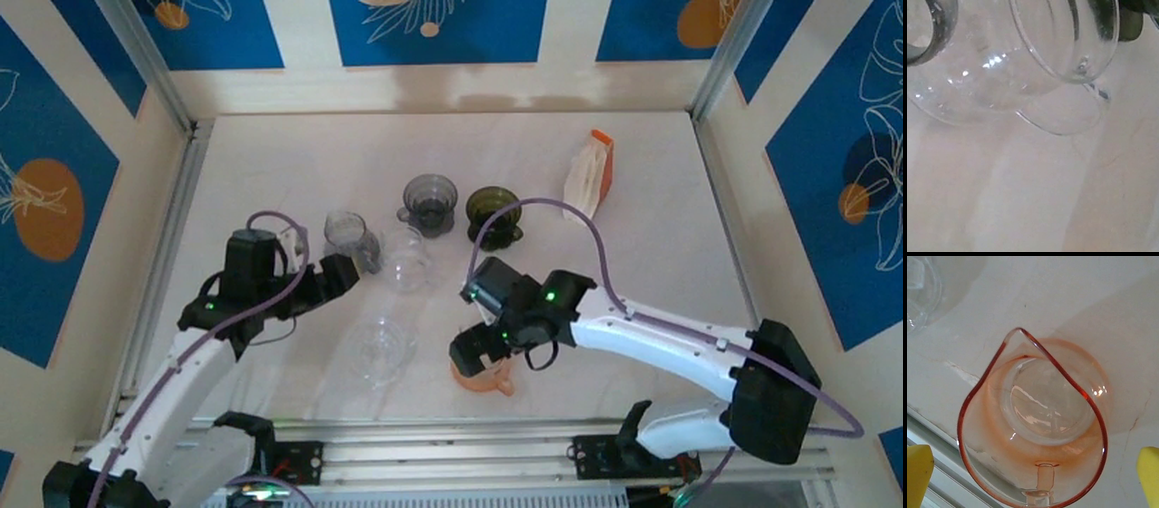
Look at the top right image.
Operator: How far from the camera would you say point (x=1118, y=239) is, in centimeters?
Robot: 39 centimeters
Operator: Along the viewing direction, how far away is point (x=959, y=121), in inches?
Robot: 11 inches
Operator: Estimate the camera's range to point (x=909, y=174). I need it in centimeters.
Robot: 24 centimeters
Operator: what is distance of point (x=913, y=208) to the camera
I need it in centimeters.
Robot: 24 centimeters
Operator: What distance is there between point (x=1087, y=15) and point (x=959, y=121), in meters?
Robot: 0.10 meters
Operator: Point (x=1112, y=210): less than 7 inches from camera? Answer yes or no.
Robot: No
